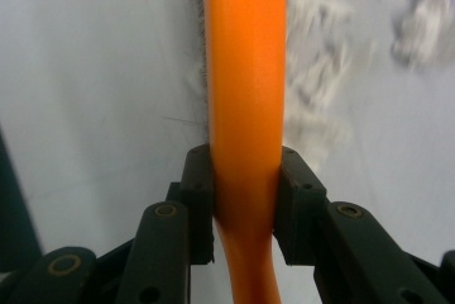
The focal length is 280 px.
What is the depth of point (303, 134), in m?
0.155
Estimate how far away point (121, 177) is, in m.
0.163
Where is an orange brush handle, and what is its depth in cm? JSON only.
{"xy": [244, 29], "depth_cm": 7.5}
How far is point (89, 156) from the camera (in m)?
0.163
